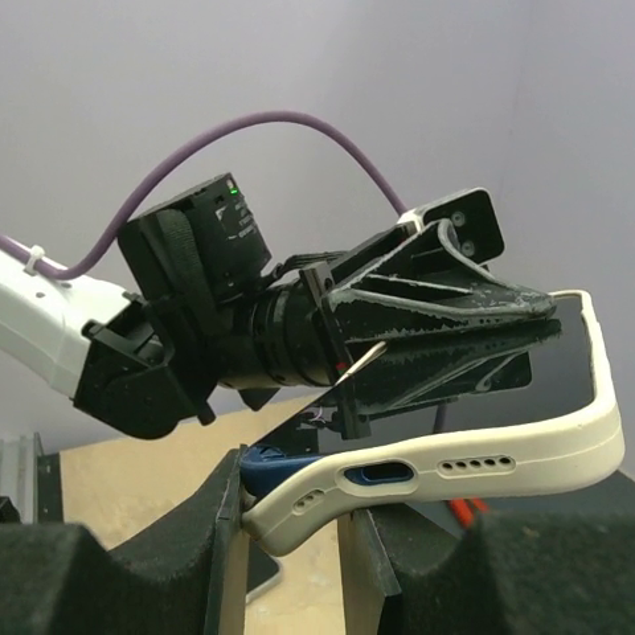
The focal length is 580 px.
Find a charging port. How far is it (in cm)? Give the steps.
Position in the image: (381, 472)
Edge pixels: (347, 477), (411, 469)
Apparent size = √((411 − 347)² + (477 − 469)²) = 64 px
Physical size ≈ 1.2 cm
Distance from the camera = focal length × physical size / apparent size = 580 × 1.2 / 64 = 10.9 cm
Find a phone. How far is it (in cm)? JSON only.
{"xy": [525, 439], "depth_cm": 10.0}
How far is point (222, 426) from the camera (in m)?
0.848
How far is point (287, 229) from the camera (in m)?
0.813
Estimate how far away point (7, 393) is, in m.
0.772
